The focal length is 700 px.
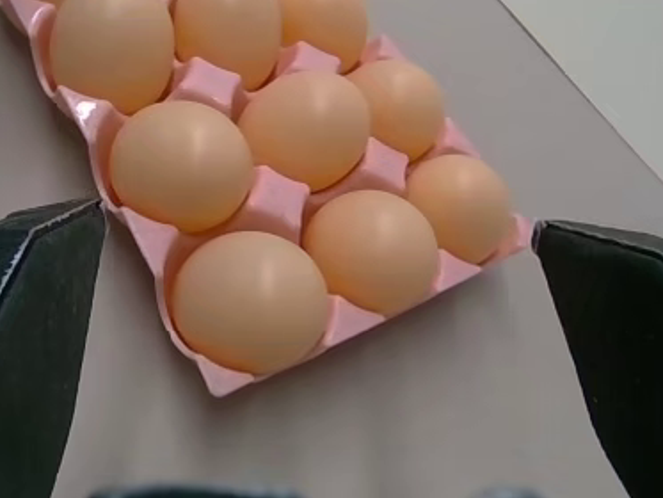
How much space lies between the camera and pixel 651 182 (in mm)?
356

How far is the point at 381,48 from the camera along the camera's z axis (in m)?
0.281

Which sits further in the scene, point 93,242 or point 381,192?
point 381,192

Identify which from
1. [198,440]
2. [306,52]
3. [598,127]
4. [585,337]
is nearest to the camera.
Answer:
[585,337]

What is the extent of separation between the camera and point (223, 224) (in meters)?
0.207

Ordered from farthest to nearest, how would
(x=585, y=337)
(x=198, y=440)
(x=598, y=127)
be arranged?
(x=598, y=127), (x=198, y=440), (x=585, y=337)

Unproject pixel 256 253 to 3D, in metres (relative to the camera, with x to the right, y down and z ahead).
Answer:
(-0.020, 0.001, 0.188)

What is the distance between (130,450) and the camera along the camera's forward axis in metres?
0.184

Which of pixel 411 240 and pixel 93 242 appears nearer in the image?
pixel 93 242

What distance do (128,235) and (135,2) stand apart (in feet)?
0.248

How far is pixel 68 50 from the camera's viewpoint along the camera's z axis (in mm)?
211

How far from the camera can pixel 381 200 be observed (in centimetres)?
21.9

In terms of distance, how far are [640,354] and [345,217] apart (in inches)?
5.48

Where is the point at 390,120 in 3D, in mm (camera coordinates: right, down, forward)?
(21, -47, 253)

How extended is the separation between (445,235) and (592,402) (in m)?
0.152

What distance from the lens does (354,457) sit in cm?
20.9

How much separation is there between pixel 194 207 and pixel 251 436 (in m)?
0.066

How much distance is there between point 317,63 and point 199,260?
10.8cm

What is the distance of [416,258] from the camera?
215mm

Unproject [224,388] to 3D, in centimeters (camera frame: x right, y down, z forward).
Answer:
(-2.7, 3.5, 18.1)

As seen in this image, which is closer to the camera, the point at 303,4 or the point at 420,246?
the point at 420,246

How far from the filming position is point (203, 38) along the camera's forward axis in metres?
0.236

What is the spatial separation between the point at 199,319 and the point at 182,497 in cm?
13.5
